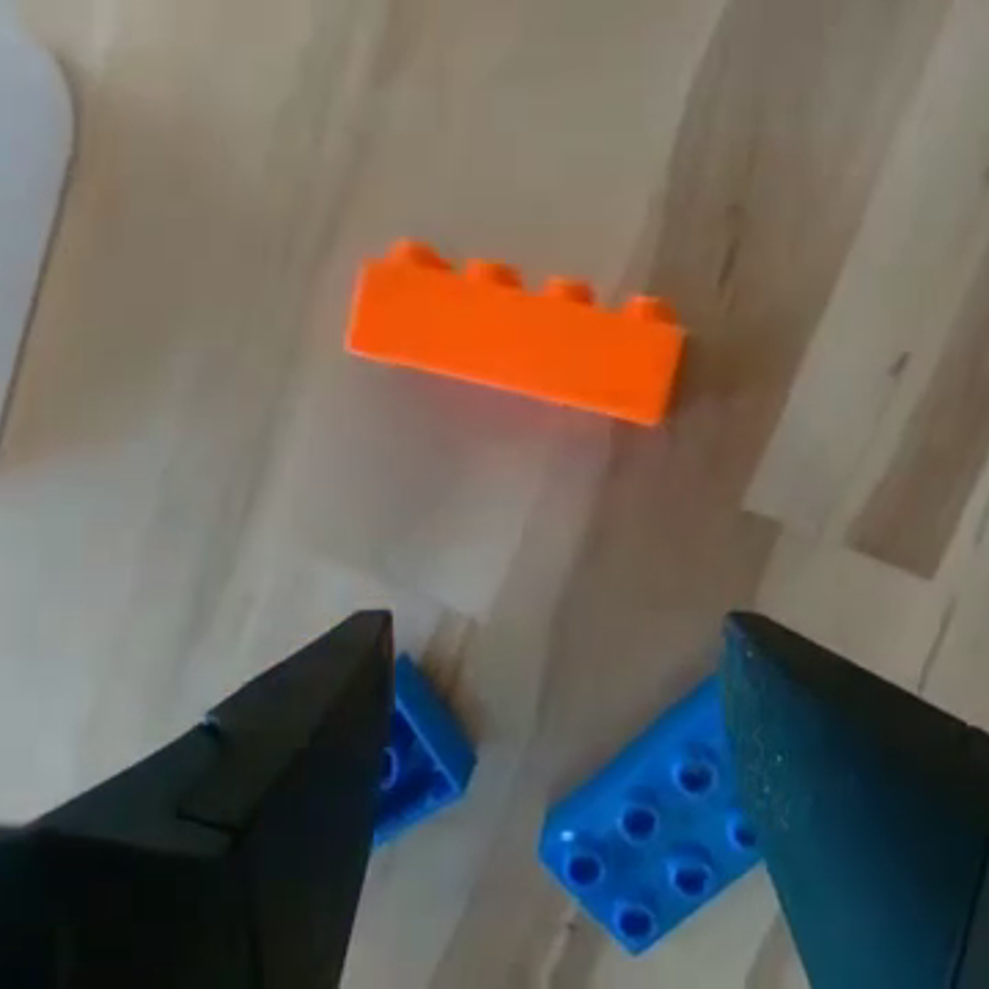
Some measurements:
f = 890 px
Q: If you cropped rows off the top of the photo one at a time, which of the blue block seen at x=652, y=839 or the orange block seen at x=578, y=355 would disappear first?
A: the orange block
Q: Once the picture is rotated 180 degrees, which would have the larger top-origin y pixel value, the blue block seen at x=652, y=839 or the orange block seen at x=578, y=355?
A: the orange block
